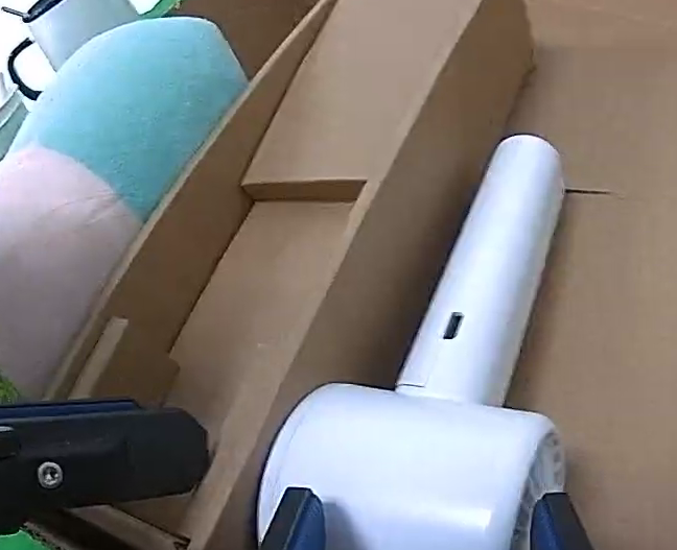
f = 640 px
Input: I want to know how far the point at (633, 459) is from the camera. In inches, please. Roughly is fine.
Output: 6 inches
Input: Which is the more distant of the point at (98, 461) and the point at (112, 388)?
Output: the point at (112, 388)
Input: If I drew a straight line from the point at (294, 441) to the point at (112, 388), how long would it be, in inches? Roughly is fine.
Output: 3 inches
